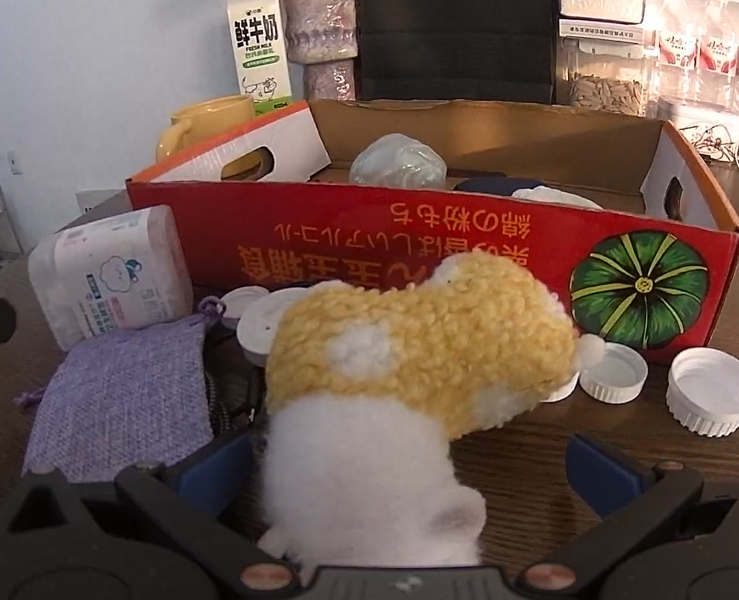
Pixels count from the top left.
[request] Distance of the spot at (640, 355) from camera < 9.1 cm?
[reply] no
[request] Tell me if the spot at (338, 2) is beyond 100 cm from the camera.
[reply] no
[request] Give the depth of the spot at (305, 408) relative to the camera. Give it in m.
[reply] about 0.13 m
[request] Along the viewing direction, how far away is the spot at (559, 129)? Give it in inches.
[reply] about 14 in
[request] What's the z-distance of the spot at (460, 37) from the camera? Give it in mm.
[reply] about 531 mm
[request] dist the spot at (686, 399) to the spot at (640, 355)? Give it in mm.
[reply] about 37 mm
